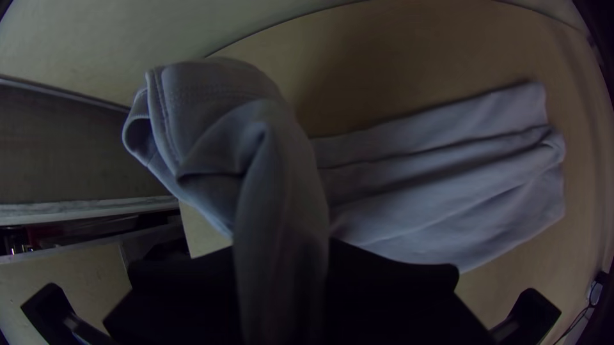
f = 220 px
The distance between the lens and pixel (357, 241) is 0.24 metres.
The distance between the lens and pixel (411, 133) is 0.22 metres.
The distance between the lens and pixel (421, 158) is 0.21 metres.
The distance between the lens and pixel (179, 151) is 0.08 metres.
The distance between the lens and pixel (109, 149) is 0.38 metres.
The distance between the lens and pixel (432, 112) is 0.21 metres.
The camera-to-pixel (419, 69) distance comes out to 0.22 metres.
